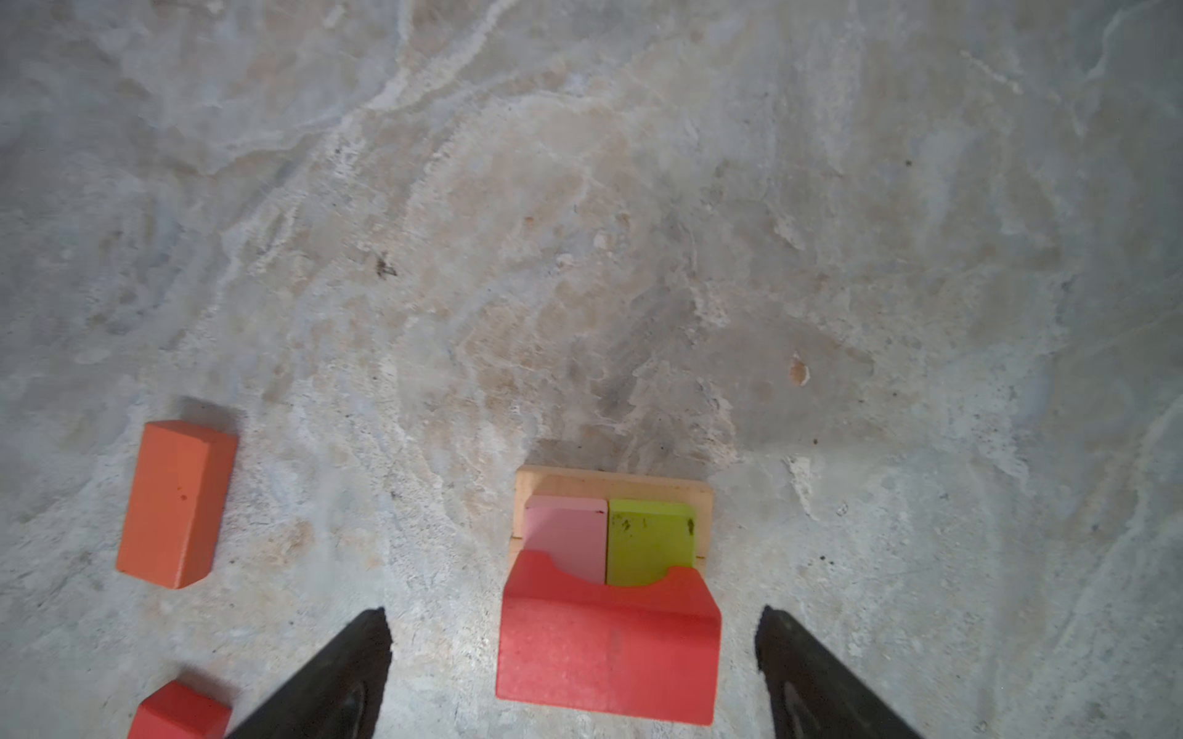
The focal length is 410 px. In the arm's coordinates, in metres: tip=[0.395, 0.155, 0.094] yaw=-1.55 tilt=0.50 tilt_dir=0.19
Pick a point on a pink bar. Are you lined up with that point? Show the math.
Pink bar: pixel (564, 532)
Spot straight below the gripper: (573, 592)
Offset right in the picture ≈ -0.005 m
Offset up in the picture ≈ 0.009 m
Picture right, in the arm's axes = (cos(yaw), sin(yaw)) = (cos(-1.55), sin(-1.55)) = (0.021, -1.000)
Picture up, in the arm's axes = (-sin(yaw), cos(yaw)) = (1.000, 0.021)
Move = offset right · picture right + offset up · picture up = -0.005 · (0.021, -1.000) + 0.009 · (1.000, 0.021) = (0.009, 0.005) m
Goal = tip + move = (0.395, 0.155) + (0.009, 0.005) = (0.404, 0.160) m
Length of the move = √(0.009² + 0.005²) = 0.010 m
Lined up (within 0.02 m)? 0.010 < 0.02, so yes
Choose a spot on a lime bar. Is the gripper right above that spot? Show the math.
Lime bar: pixel (650, 529)
Spot straight below the gripper: (573, 592)
Offset right in the picture ≈ 0.024 m
Offset up in the picture ≈ 0.010 m
Picture right, in the arm's axes = (cos(yaw), sin(yaw)) = (cos(-1.55), sin(-1.55)) = (0.021, -1.000)
Picture up, in the arm's axes = (-sin(yaw), cos(yaw)) = (1.000, 0.021)
Move = offset right · picture right + offset up · picture up = 0.024 · (0.021, -1.000) + 0.010 · (1.000, 0.021) = (0.011, -0.024) m
Goal = tip + move = (0.395, 0.155) + (0.011, -0.024) = (0.406, 0.131) m
Length of the move = √(0.011² + (-0.024)²) = 0.026 m
Lined up (within 0.02 m)? 0.026 ≥ 0.02, so no
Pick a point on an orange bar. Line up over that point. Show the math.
Orange bar: pixel (187, 455)
Spot straight below the gripper: (573, 592)
Offset right in the picture ≈ -0.161 m
Offset up in the picture ≈ 0.031 m
Picture right, in the arm's axes = (cos(yaw), sin(yaw)) = (cos(-1.55), sin(-1.55)) = (0.021, -1.000)
Picture up, in the arm's axes = (-sin(yaw), cos(yaw)) = (1.000, 0.021)
Move = offset right · picture right + offset up · picture up = -0.161 · (0.021, -1.000) + 0.031 · (1.000, 0.021) = (0.028, 0.162) m
Goal = tip + move = (0.395, 0.155) + (0.028, 0.162) = (0.423, 0.317) m
Length of the move = √(0.028² + 0.162²) = 0.164 m
Lined up before moving (within 0.02 m)? 0.164 ≥ 0.02, so no
